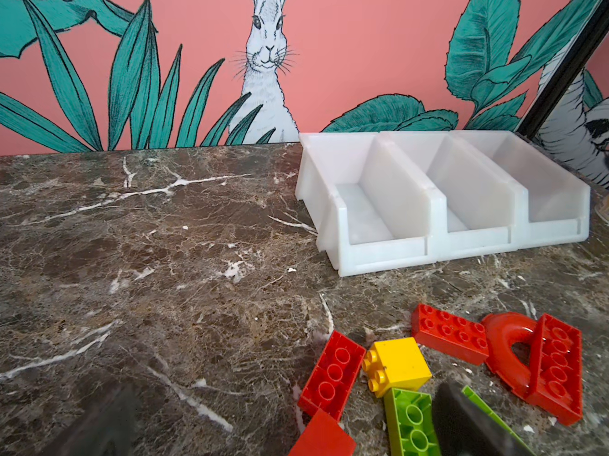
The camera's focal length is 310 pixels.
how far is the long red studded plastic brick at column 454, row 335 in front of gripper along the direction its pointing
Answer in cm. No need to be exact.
16 cm
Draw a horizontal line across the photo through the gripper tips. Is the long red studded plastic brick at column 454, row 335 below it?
No
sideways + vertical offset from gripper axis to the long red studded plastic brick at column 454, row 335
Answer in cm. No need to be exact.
17 cm to the right, 13 cm down
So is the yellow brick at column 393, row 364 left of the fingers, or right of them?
Right
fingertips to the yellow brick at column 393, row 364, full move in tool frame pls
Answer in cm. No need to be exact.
9 cm to the right, 12 cm down, 12 cm forward
